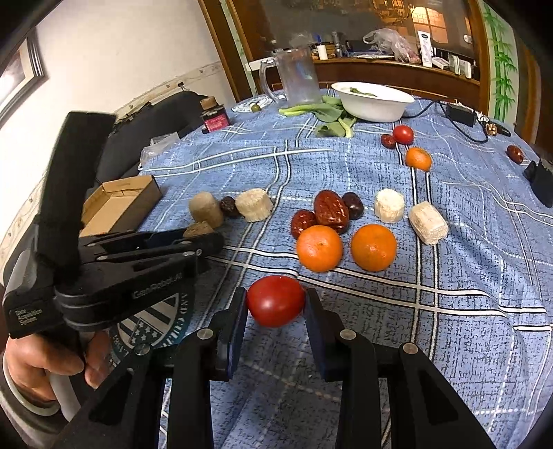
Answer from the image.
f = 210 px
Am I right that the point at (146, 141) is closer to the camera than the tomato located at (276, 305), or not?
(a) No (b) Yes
a

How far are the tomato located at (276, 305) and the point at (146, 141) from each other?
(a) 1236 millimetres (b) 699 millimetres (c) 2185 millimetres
a

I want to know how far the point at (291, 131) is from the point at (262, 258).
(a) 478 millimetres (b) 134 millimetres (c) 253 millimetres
c

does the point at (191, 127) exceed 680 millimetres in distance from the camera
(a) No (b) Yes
b

